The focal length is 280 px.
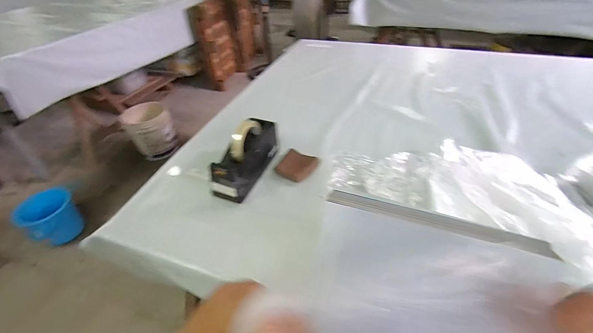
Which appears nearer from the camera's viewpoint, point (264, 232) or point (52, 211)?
point (264, 232)

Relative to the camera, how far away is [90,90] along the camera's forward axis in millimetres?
2266

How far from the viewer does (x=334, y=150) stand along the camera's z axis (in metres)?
0.754

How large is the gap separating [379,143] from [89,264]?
59.38 inches

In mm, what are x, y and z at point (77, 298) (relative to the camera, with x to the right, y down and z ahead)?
(-1072, 646, 1377)

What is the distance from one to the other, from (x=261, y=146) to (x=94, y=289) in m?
1.365

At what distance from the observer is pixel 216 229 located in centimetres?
56.8

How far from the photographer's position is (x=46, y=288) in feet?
4.948

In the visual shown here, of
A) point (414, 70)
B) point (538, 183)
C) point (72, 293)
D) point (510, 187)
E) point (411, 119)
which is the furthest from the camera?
point (72, 293)

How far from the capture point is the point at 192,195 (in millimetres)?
629

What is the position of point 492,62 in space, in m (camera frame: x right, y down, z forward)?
(0.834, -0.444, 1.199)

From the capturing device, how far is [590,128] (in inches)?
32.33

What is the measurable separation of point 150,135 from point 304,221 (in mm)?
1863

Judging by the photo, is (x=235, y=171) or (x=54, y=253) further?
(x=54, y=253)

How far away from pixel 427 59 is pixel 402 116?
0.583 m

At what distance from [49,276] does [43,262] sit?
9.1 centimetres

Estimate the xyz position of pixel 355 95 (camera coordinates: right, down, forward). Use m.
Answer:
(0.205, -0.247, 0.978)

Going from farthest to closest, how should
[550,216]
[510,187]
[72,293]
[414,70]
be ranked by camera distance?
1. [72,293]
2. [414,70]
3. [510,187]
4. [550,216]

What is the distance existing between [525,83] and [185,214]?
1229 mm

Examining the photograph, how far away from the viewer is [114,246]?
1.969 ft

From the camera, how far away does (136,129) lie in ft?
6.746

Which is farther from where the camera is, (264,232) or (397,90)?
(397,90)

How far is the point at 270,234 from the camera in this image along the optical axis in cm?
54.7
